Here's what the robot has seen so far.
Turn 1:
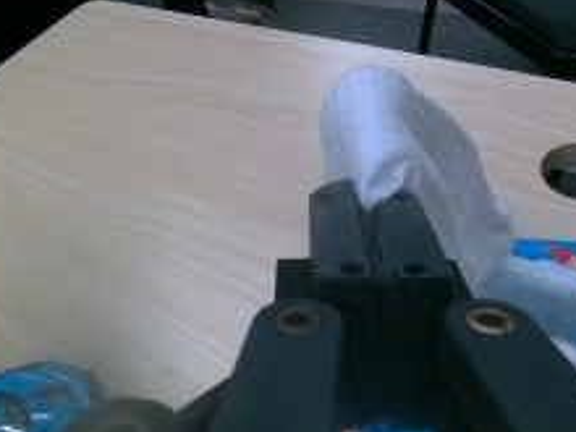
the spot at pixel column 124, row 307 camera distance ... 35.7 centimeters
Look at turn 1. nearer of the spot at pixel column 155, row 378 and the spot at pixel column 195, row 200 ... the spot at pixel column 155, row 378
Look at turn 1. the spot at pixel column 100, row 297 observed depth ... 36.6 centimeters
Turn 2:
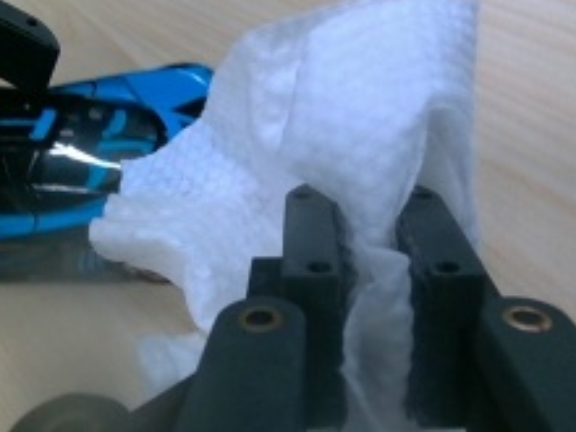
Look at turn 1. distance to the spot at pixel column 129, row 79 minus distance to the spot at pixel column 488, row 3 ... -43.5 centimeters
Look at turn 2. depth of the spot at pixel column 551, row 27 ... 19.2 centimeters
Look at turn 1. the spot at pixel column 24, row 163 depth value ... 47.2 centimeters
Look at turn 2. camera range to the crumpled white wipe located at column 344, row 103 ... 8.2 centimeters
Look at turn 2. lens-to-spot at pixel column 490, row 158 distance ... 16.5 centimeters
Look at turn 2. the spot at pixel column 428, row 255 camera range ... 7.3 centimeters
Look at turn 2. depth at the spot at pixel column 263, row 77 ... 9.5 centimeters
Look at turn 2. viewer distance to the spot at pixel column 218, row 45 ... 22.4 centimeters
